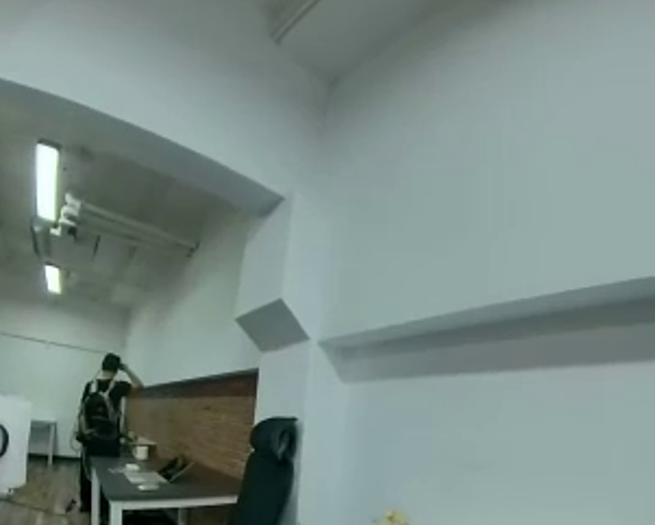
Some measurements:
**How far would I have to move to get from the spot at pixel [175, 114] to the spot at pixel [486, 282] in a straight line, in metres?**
1.30

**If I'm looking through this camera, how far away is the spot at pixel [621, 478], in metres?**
0.49

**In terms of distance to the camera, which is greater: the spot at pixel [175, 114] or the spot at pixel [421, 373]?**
spot at pixel [175, 114]

